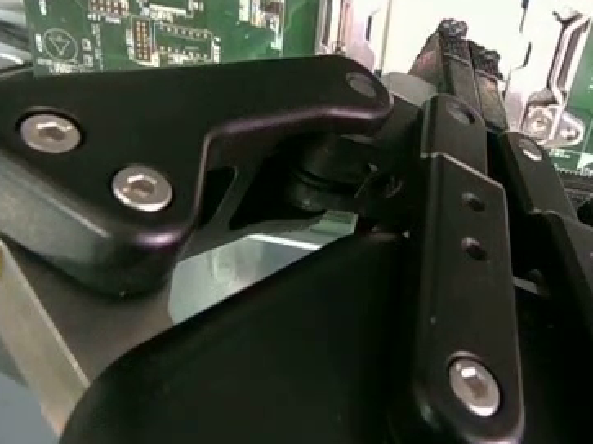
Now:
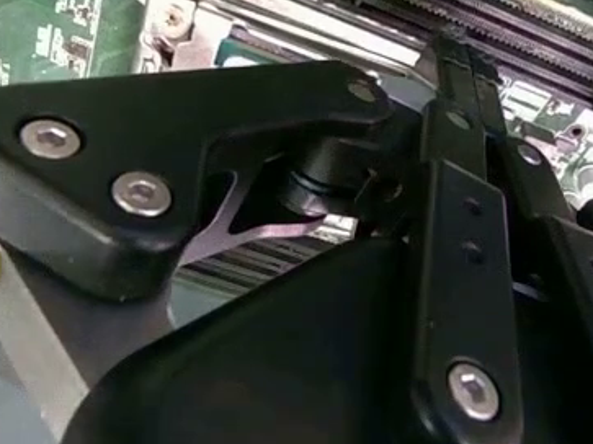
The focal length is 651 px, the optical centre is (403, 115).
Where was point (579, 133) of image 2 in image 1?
out of view
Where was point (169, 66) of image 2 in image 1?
out of view
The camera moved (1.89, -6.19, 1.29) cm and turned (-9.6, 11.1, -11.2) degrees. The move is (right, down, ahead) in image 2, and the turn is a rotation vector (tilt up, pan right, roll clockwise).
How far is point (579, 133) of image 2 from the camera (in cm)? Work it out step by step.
In image 1: out of view, so can't triangulate
Estimated depth ≈ 18.6 cm
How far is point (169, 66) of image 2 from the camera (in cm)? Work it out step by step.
In image 1: out of view, so can't triangulate
Estimated depth ≈ 17.3 cm
